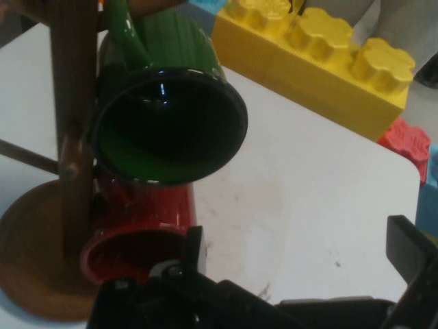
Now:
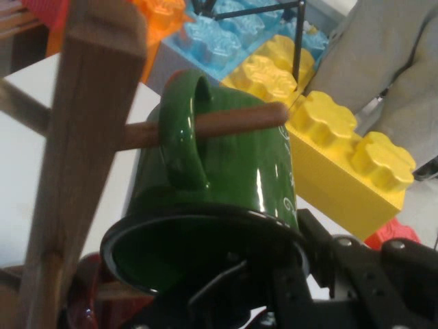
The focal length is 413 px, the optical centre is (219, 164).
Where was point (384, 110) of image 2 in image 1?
[382, 15]
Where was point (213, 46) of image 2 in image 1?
out of view
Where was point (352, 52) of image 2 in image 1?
out of view
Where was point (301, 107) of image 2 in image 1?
[296, 26]
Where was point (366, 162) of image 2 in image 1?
[365, 69]
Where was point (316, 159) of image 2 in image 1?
[317, 74]
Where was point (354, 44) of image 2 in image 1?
out of view
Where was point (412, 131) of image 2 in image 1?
[409, 31]
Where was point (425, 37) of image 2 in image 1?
out of view
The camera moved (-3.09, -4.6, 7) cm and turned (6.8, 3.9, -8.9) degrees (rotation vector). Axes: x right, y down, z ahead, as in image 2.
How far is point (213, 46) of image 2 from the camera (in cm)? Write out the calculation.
Same point in image 1: out of view, so can't triangulate
Estimated depth: about 84.4 cm
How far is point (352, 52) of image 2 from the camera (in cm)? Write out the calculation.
Same point in image 1: out of view, so can't triangulate
Estimated depth: about 92.1 cm
